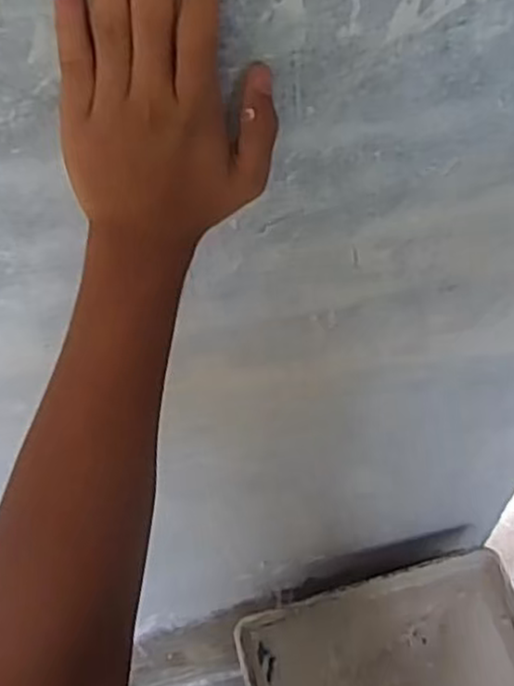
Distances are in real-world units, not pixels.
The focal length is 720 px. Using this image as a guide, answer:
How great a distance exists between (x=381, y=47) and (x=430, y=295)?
8.43 inches

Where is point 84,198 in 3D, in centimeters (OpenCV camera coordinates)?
(-8.8, -7.4, 37.5)

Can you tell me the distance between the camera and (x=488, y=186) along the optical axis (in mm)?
462

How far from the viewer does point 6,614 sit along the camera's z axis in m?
0.294

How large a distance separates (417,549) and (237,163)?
77.2 centimetres

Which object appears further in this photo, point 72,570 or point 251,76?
point 251,76

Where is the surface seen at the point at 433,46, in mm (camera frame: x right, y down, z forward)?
(92, -153, 375)

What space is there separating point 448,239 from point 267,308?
5.25 inches

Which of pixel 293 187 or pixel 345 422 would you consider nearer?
pixel 293 187

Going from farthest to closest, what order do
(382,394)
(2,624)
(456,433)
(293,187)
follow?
(456,433)
(382,394)
(293,187)
(2,624)

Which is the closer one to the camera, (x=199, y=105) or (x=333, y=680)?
(x=199, y=105)

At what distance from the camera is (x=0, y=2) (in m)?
0.315

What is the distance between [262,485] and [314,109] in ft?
1.423

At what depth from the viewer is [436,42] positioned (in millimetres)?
373

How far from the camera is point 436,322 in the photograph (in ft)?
1.864

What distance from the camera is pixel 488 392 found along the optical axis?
68.7 cm

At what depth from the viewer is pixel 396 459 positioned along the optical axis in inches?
28.94

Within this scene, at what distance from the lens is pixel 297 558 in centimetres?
91.3

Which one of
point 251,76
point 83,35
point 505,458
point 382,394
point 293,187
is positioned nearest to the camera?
point 83,35

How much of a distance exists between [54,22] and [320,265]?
0.227 m

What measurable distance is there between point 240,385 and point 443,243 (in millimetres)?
194

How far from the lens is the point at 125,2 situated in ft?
1.024

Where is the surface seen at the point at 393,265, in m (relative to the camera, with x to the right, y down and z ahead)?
(0.096, -0.054, 0.501)
